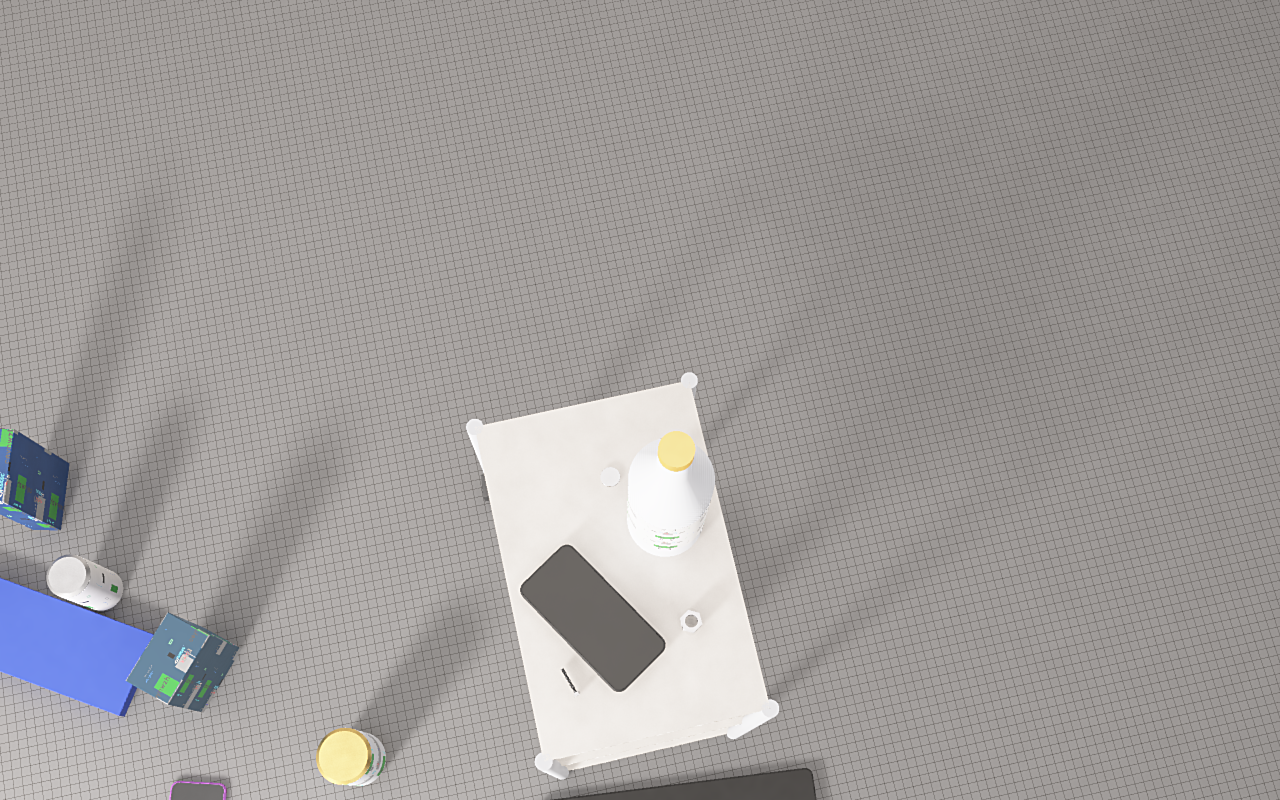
### For this image, determine the depth of the bottle located at (x=669, y=494).
A: 1.26 m
B: 2.07 m
A

### In the actual world, the phone located at (x=593, y=618) is how far from the bottle located at (x=669, y=494)?
A: 0.14 m
B: 0.24 m
B

### Identify the one closer to the camera: the phone located at (x=593, y=618) or pixel (x=496, y=49).
A: pixel (x=496, y=49)
B: the phone located at (x=593, y=618)
B

### Can you tell how far the box located at (x=31, y=482) is from the camera?
A: 1.86 m
B: 1.00 m
A

### What's the depth of pixel (x=771, y=695) in this frame?
A: 4.20 m
B: 1.92 m
C: 0.88 m
B

